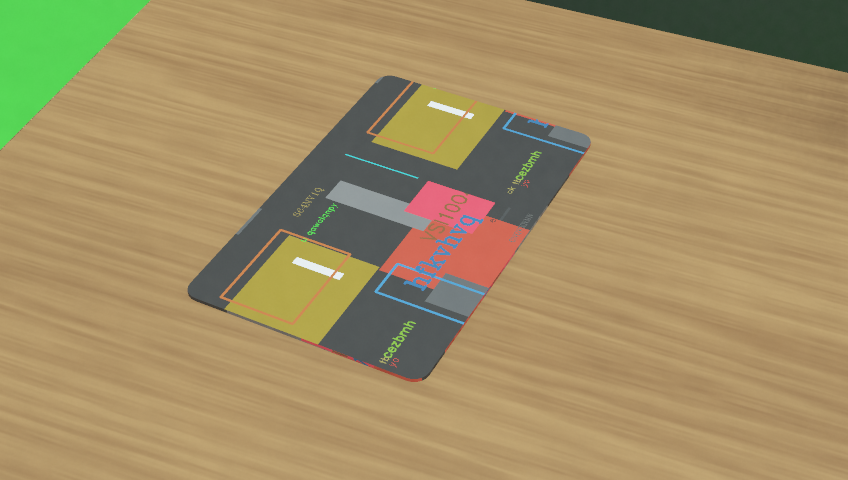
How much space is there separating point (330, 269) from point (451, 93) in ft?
0.218

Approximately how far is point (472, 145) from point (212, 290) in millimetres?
72

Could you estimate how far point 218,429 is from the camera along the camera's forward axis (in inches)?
11.28

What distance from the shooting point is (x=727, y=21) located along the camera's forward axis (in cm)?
53.4

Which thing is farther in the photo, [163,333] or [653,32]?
[653,32]

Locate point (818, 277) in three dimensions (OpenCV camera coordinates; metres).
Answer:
(0.080, 0.008, 0.319)

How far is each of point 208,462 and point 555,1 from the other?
31.4cm

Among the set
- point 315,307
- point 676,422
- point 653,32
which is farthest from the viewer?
point 653,32

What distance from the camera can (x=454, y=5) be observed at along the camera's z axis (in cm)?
39.4

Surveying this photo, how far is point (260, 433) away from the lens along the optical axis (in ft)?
0.938

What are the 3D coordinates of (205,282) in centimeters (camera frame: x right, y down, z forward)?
(-4.4, 0.9, 31.5)

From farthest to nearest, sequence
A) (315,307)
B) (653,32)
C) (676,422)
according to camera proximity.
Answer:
1. (653,32)
2. (315,307)
3. (676,422)

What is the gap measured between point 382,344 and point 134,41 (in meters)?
0.122

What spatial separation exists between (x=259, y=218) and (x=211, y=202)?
0.012m

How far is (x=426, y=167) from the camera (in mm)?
344

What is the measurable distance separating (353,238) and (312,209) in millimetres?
13

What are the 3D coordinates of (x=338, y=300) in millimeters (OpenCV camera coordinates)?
(-17, 12, 312)

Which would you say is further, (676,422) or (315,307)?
(315,307)

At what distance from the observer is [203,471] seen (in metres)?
0.279

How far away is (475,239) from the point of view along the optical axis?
0.326m

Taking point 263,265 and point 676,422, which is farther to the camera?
point 263,265

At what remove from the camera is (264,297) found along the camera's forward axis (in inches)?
12.28

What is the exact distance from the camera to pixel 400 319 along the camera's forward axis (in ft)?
1.009
